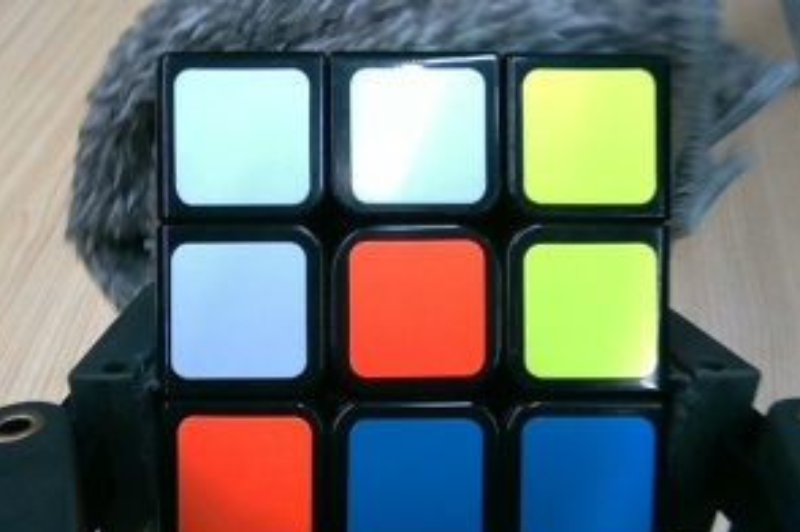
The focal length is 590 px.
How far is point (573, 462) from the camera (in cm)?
7.5
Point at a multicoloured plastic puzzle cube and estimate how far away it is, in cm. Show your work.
Pixel: (416, 196)
Edge pixels: (158, 309), (663, 309)
Span in the image = 663 - 158 = 505 px
True span ≈ 6.4 cm
Depth = focal length * true span / span in the image = 590 * 6.4 / 505 = 7.5 cm
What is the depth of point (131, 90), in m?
0.10
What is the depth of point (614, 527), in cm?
7.5
